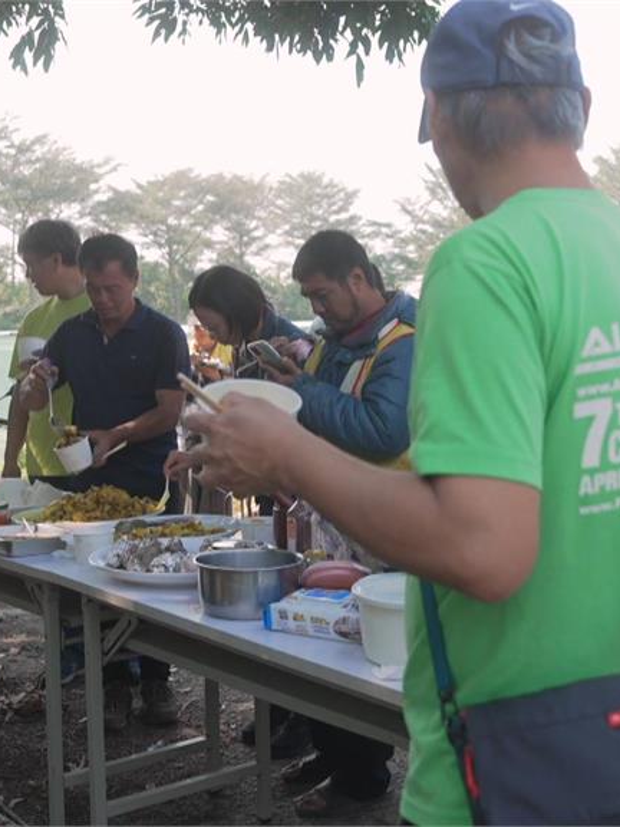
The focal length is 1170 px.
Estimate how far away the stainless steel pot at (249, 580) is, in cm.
271.5
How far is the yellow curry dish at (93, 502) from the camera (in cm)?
386.3
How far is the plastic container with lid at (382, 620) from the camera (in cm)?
224.8
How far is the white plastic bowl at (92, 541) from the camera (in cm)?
348.6
